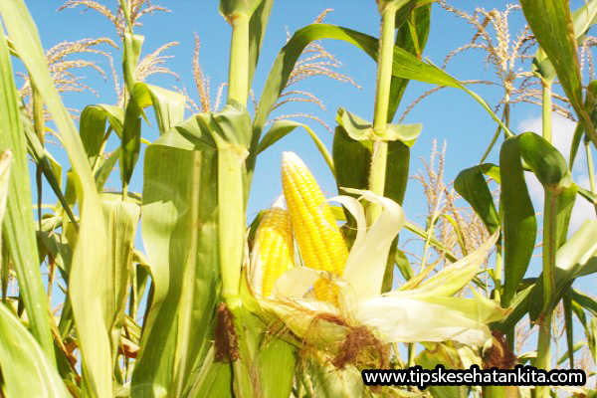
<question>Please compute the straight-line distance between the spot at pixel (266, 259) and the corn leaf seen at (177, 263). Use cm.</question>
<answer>about 10.6 cm</answer>
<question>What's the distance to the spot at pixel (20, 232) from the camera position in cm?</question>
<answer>about 84.0 cm</answer>
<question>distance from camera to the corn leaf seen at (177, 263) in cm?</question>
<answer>about 100.7 cm</answer>
